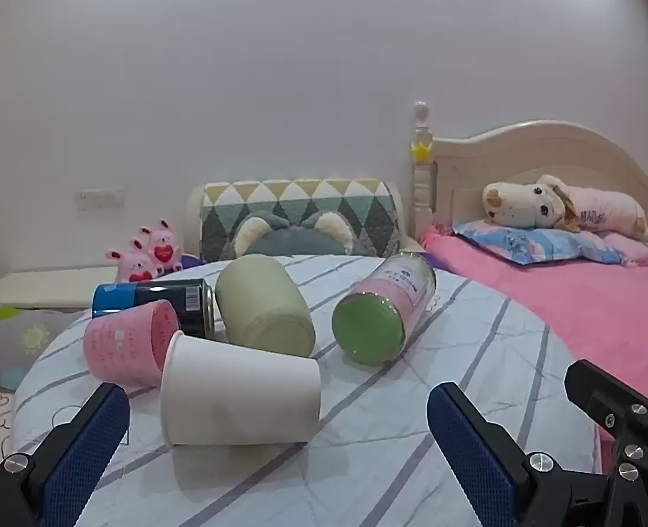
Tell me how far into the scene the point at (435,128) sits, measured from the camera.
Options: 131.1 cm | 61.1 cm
131.1 cm
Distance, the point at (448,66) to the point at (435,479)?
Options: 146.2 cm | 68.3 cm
146.2 cm
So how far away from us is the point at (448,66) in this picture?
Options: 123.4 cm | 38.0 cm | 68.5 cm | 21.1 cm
123.4 cm
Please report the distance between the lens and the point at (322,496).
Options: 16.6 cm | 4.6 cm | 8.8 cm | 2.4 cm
16.6 cm
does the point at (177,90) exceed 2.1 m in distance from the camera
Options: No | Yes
No
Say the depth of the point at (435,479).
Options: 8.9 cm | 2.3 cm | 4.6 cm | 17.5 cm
17.5 cm
